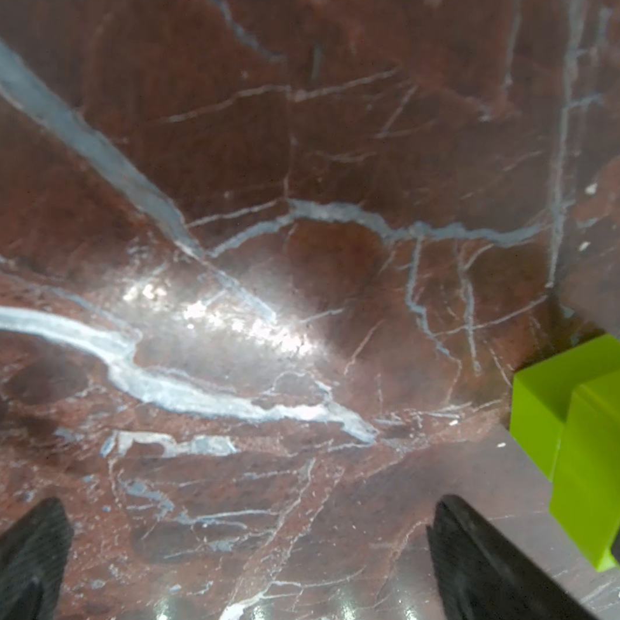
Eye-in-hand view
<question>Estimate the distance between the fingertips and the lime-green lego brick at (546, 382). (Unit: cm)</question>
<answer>From the fingertips, the distance to the lime-green lego brick at (546, 382) comes to 9.5 centimetres.</answer>
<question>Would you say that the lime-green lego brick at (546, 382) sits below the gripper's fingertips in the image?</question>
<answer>No.</answer>
